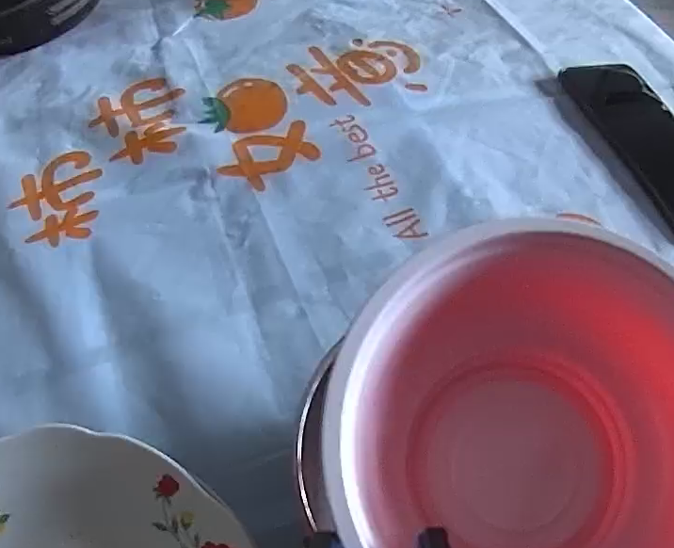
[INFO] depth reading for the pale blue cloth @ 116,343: 272 mm
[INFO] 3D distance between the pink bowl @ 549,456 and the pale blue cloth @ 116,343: 209 mm
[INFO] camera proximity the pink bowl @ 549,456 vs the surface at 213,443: the pink bowl @ 549,456
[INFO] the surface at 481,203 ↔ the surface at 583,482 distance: 192 mm
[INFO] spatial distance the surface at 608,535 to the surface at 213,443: 170 mm
